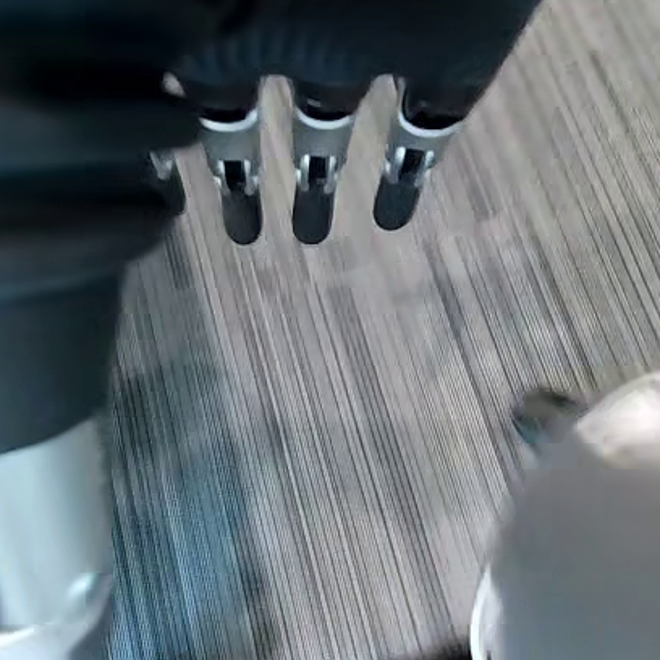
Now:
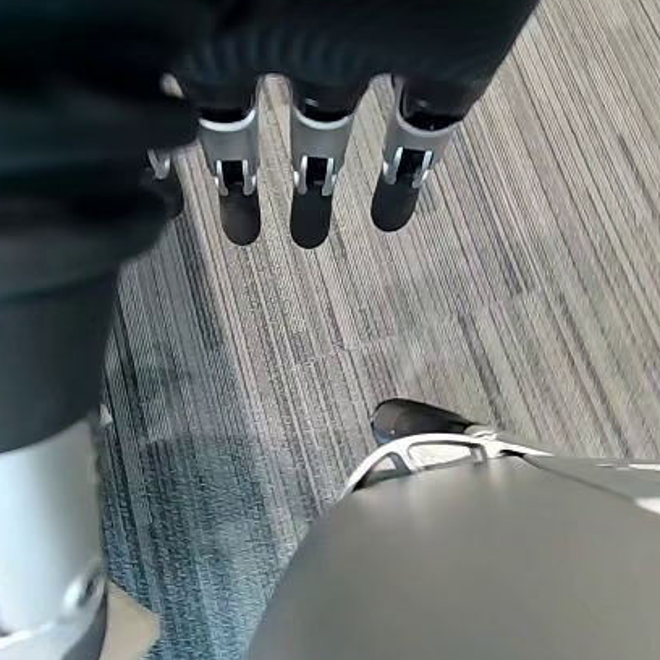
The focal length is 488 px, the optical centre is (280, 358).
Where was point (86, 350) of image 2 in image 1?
on the gripper
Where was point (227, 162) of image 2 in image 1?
on the gripper
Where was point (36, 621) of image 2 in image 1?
on the gripper
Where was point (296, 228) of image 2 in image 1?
on the gripper
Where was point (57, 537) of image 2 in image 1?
on the gripper
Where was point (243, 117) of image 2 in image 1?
on the gripper
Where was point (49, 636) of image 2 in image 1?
on the gripper
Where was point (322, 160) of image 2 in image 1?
on the gripper
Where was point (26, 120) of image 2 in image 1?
on the gripper
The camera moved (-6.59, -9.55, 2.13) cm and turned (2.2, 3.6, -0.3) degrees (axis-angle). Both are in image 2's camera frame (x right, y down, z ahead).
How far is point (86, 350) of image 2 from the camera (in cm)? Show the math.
Same point in image 1: it moves with the camera, so can't triangulate
Estimated depth ≈ 6.1 cm
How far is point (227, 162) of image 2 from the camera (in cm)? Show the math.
Same point in image 1: it moves with the camera, so can't triangulate
Estimated depth ≈ 15.2 cm
